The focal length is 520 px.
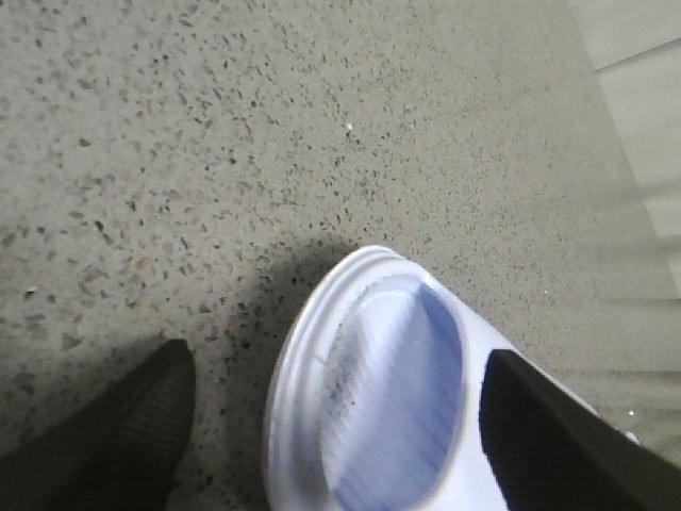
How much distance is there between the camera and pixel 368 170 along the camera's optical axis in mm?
203

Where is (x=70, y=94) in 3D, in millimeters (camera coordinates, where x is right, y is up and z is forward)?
(-61, 31, 119)

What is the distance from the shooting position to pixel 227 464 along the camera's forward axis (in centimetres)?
13.6

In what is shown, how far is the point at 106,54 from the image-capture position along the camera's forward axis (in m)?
0.127

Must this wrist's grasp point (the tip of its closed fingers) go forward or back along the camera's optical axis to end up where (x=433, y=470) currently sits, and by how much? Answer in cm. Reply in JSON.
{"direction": "forward", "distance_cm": 1.9}

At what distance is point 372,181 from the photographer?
20.5cm

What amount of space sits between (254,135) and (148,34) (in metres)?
0.039

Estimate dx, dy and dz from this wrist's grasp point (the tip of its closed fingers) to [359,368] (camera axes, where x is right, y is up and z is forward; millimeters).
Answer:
(6, -6, 37)

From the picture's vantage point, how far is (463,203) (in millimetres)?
262

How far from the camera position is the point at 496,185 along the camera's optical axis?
29.6cm

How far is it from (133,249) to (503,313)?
0.686ft

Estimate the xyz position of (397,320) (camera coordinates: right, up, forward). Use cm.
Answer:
(1.8, -2.8, 17.2)

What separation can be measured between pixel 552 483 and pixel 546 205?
0.974 feet

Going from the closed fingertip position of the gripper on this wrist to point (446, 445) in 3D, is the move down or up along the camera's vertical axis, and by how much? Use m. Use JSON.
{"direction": "down", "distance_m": 0.023}

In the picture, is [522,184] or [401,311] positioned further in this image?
[522,184]

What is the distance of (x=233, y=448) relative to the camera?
0.138m

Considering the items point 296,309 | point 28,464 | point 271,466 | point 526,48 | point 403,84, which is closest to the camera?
point 28,464

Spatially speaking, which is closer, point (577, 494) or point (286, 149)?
point (577, 494)

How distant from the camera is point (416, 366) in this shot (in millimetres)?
171

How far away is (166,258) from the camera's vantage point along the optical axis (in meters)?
0.131

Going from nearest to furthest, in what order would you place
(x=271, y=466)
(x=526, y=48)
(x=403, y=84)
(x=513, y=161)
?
(x=271, y=466) → (x=403, y=84) → (x=513, y=161) → (x=526, y=48)

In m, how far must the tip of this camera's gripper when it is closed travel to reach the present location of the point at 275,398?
0.018

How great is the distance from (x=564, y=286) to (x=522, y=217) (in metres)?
0.074

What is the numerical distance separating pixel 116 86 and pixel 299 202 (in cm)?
6.5

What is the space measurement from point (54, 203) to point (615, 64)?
55.4cm

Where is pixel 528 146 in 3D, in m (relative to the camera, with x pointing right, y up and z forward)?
(0.123, 0.058, 0.345)

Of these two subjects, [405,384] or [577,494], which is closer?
[577,494]
